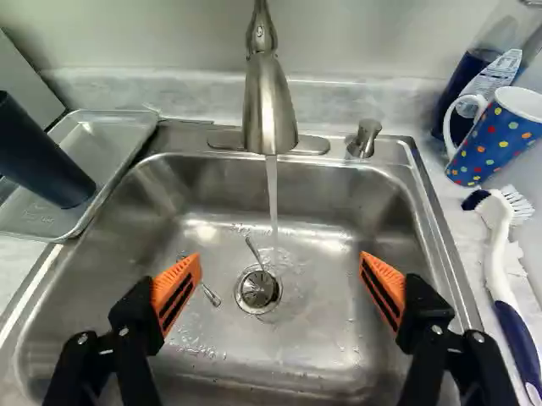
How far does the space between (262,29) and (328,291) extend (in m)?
0.492

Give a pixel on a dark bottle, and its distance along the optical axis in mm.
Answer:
[470, 85], 299 mm

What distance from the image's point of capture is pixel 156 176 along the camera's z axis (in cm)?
43.1

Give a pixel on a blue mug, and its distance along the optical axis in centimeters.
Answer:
(494,140), 28.2 centimeters

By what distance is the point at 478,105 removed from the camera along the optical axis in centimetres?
29.4

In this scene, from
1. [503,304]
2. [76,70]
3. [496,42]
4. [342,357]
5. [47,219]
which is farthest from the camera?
[76,70]

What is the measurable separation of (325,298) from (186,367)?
314mm

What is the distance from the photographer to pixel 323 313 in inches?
17.45

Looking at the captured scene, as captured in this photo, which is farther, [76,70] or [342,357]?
[76,70]

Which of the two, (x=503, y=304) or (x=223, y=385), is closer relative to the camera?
(x=503, y=304)

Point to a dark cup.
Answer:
(42, 156)

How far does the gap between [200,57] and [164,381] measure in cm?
63.2

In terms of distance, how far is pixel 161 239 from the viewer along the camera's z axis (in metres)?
0.488

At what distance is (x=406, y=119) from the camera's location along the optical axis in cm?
42.8

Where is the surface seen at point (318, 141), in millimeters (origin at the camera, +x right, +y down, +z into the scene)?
(84, -145, 418)

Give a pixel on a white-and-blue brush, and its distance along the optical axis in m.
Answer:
[499,255], 0.274 m

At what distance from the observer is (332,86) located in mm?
396

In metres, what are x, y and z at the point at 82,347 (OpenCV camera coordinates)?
(-0.095, 0.066, 0.095)

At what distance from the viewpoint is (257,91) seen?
17.0cm

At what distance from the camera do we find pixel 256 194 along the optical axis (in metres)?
0.475

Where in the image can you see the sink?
[329, 296]

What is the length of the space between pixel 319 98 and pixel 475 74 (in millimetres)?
247

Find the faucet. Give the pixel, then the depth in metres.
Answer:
(268,106), 0.166 metres
